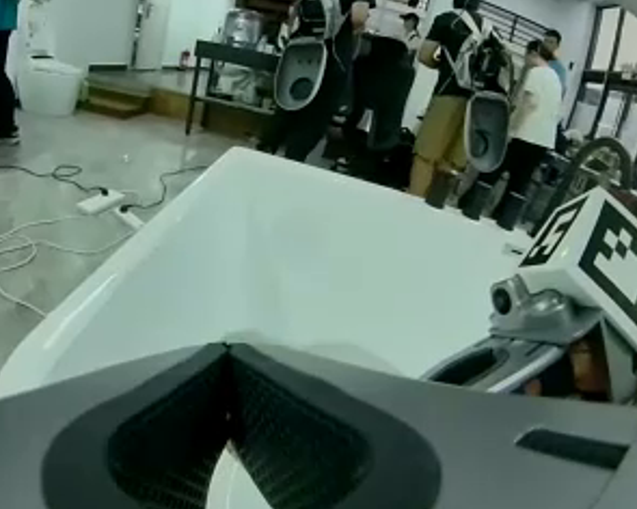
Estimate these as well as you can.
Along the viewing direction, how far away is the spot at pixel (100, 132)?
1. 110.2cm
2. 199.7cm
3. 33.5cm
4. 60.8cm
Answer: 2
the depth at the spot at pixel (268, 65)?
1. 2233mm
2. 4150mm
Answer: 1
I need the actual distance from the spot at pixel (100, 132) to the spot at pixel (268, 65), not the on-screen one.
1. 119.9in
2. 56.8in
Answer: 2
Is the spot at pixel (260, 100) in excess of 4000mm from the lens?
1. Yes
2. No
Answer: 2
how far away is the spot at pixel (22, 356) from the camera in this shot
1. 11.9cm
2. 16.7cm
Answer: 2
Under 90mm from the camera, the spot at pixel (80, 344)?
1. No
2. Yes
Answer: 1
